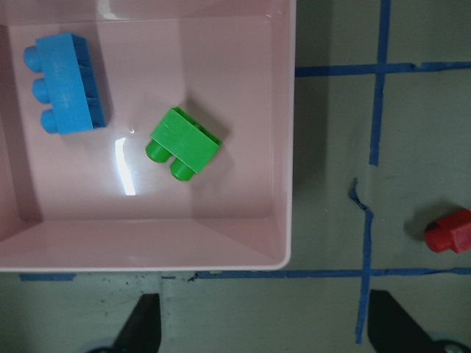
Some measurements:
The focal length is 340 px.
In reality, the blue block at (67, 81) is 2.4 inches wide.
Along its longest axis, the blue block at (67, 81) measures 3.7 inches.
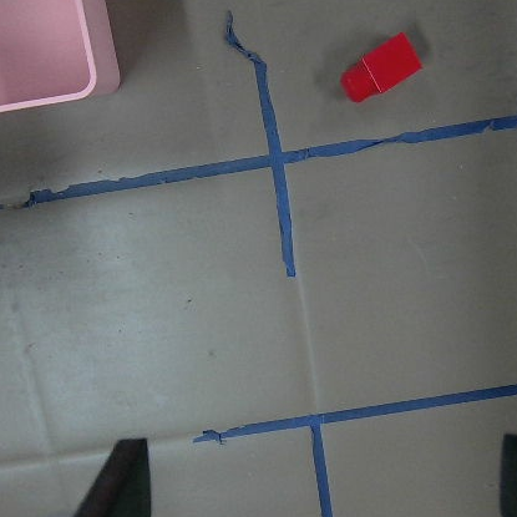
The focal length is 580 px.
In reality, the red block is 1.3 inches wide.
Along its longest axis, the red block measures 2.4 inches.
